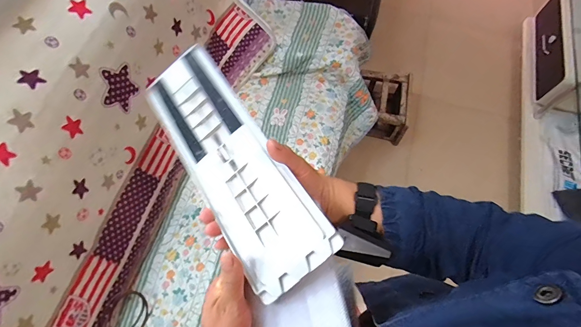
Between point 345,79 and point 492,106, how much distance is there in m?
0.900

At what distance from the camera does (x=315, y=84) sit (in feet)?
4.163

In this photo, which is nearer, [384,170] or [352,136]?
[352,136]

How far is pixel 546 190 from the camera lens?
139.2 cm

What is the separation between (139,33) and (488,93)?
1.621 meters

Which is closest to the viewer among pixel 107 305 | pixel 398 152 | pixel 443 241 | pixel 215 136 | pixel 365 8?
pixel 443 241

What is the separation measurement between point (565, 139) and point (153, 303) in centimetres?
179.6

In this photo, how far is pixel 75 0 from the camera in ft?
2.526

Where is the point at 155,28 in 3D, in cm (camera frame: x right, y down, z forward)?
(-38.5, -38.7, 92.8)

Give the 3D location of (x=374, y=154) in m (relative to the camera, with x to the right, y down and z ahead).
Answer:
(0.424, -0.047, 1.635)

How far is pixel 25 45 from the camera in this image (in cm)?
71.5

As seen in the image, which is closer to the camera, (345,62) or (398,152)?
(345,62)

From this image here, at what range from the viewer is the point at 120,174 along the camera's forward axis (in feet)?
2.978

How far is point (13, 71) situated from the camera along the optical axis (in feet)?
2.277

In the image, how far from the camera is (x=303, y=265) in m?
0.324

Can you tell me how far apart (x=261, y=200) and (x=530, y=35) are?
5.995ft

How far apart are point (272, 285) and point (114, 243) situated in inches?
29.89

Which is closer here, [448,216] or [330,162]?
[448,216]

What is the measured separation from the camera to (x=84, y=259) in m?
0.841

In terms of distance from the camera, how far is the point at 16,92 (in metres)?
0.688

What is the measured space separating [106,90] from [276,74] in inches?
23.90

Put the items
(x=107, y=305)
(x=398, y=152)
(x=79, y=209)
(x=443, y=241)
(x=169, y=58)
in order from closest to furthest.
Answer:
(x=443, y=241) → (x=79, y=209) → (x=107, y=305) → (x=169, y=58) → (x=398, y=152)

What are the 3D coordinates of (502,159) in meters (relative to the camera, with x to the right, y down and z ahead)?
(1.026, -0.020, 1.576)
